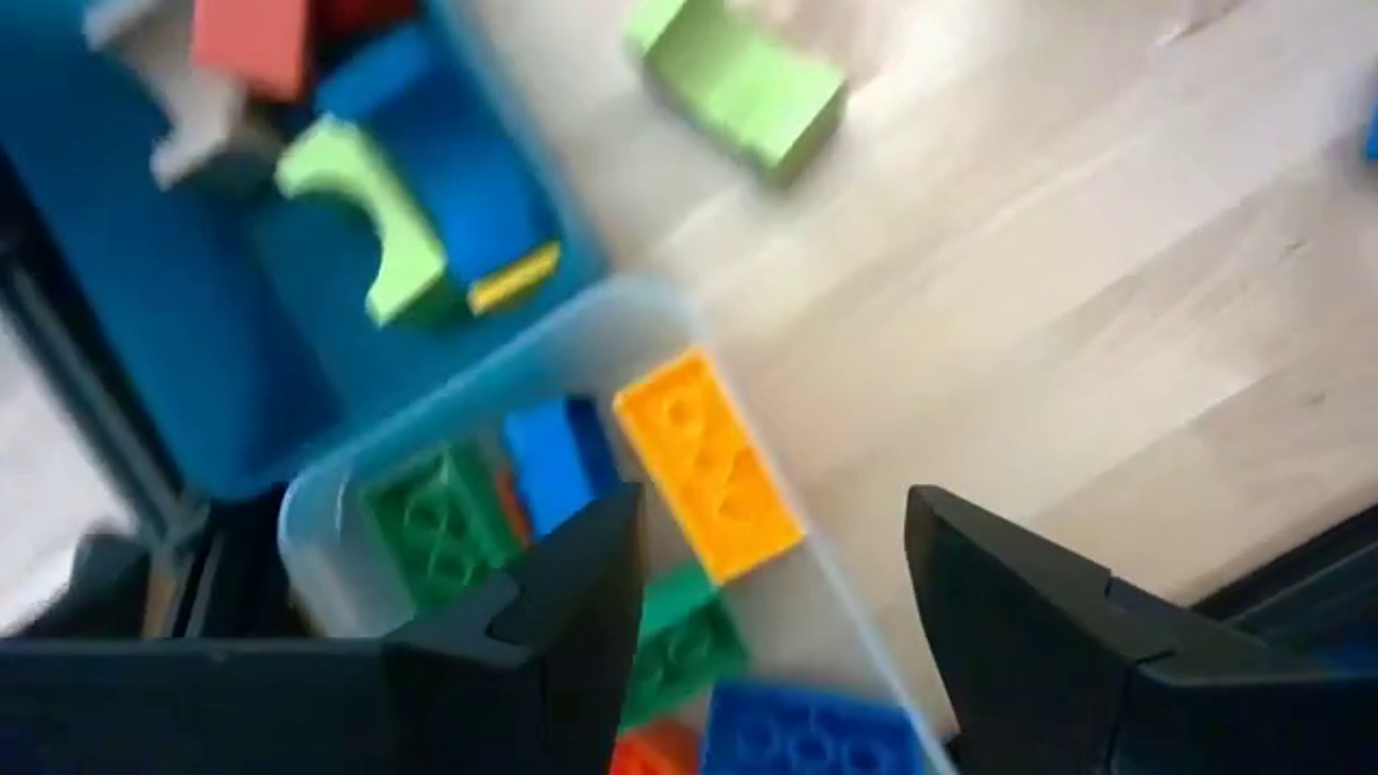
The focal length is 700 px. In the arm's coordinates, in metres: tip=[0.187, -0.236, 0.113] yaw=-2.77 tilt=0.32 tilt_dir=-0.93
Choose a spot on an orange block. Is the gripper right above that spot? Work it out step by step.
Orange block: at (711, 466)
Going straight down, the gripper lands at: (759, 445)
Gap right in the image ≈ -0.014 m
Gap up in the image ≈ -0.005 m
Image right, in the arm's axes = (cos(yaw), sin(yaw)) = (cos(-2.77), sin(-2.77)) = (-0.932, -0.363)
Image up, in the arm's axes = (-sin(yaw), cos(yaw)) = (0.363, -0.932)
Move = gap right × image right + gap up × image up = -0.014 × (-0.932, -0.363) + (-0.005) × (0.363, -0.932) = (0.011, 0.010) m
New position = tip + move = (0.187, -0.236) + (0.011, 0.010) = (0.198, -0.226) m
Distance to move = √(0.011² + 0.010²) = 0.015 m
Lined up (within 0.02 m)? 0.015 < 0.02, so yes
